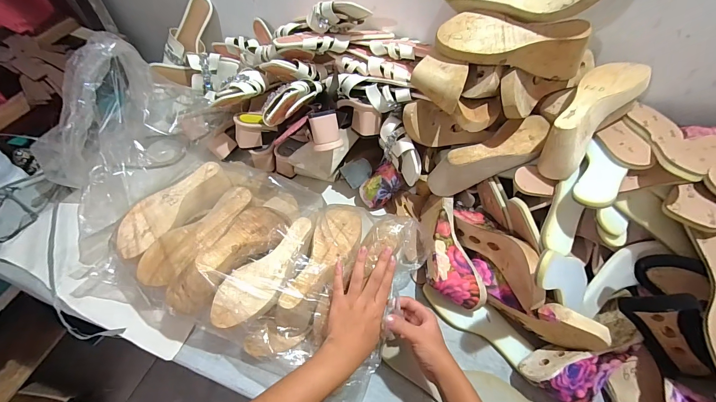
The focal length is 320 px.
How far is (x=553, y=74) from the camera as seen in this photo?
1.707 ft

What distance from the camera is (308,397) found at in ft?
1.201

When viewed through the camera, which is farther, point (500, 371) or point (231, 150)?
point (231, 150)

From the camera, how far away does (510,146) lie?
1.812ft

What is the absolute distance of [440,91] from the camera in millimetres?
495

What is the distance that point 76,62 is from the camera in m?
0.560

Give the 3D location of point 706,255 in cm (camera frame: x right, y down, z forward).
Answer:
(47.6, 7.4, 44.2)

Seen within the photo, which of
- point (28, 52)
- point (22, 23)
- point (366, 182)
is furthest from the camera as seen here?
point (22, 23)

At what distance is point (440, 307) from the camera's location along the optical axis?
56.4 cm

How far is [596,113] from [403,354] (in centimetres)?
48.3

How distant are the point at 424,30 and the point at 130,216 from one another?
65.9 cm

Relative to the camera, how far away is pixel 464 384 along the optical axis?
401 mm

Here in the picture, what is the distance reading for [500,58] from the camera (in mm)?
490

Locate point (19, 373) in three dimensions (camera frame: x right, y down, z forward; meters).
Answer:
(-1.010, 0.515, 0.966)

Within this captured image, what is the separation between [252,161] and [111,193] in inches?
10.67

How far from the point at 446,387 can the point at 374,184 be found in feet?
1.222

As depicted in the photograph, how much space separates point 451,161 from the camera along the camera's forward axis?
54.3 centimetres

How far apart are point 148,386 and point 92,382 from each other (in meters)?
0.170

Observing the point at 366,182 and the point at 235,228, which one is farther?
the point at 366,182

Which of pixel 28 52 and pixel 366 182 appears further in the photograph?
pixel 28 52

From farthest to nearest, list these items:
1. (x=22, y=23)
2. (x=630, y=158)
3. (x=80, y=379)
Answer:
(x=80, y=379) → (x=22, y=23) → (x=630, y=158)

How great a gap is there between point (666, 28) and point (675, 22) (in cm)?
1.3

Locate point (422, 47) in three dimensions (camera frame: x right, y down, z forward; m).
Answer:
(0.128, -0.307, 0.645)
